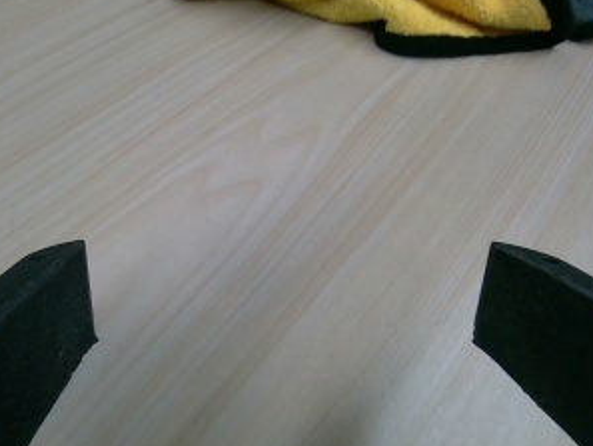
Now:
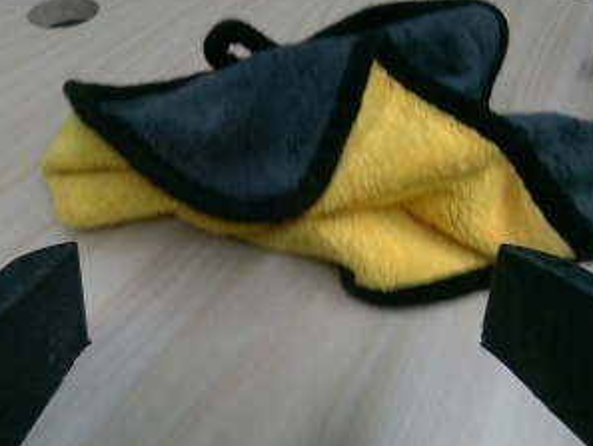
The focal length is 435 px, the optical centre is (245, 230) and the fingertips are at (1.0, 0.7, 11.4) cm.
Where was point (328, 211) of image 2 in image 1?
out of view
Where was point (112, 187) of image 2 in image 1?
out of view
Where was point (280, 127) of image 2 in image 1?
out of view
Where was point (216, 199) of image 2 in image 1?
out of view
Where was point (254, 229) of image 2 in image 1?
out of view
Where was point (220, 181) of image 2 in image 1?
out of view
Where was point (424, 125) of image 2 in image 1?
out of view
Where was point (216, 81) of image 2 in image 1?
out of view
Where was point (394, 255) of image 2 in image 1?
[416, 12]
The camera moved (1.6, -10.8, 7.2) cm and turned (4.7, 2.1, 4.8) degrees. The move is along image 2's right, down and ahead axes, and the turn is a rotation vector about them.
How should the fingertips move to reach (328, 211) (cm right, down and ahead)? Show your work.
Same point in image 1: out of view, so can't triangulate
Depth ~ 16.3 cm
Right of the camera = (x - centre x) * depth / focal length = (328 - 245) * 16.3 / 435 = 3.1 cm
Down from the camera = (y - centre y) * depth / focal length = (211 - 230) * 16.3 / 435 = -0.7 cm
Offset = (right, down, depth) - fingertips = (3.1, -0.7, 16.3) - (1.0, 0.7, 11.4) = (2.1, -1.4, 4.9) cm
Between the fingers? no
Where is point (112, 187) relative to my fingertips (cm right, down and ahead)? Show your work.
Same point in image 1: out of view, so can't triangulate
Depth ~ 18.1 cm
Right of the camera = (x - centre x) * depth / focal length = (112 - 245) * 18.1 / 435 = -5.5 cm
Down from the camera = (y - centre y) * depth / focal length = (187 - 230) * 18.1 / 435 = -1.8 cm
Offset = (right, down, depth) - fingertips = (-5.5, -1.8, 18.1) - (1.0, 0.7, 11.4) = (-6.5, -2.5, 6.7) cm
Between the fingers? no
